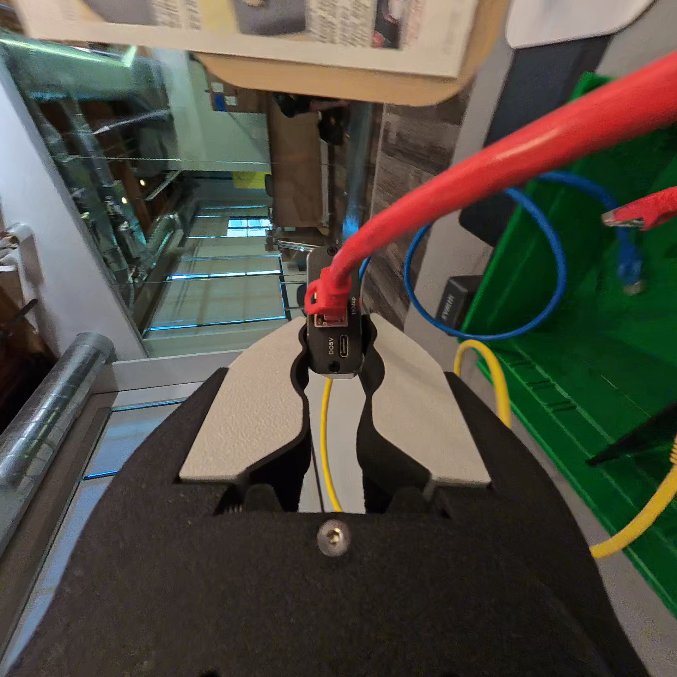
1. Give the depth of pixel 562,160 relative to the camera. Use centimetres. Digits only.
4
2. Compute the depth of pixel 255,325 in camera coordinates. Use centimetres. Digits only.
432
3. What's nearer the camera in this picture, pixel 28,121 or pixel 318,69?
pixel 318,69
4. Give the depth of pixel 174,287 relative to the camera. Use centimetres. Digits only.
491
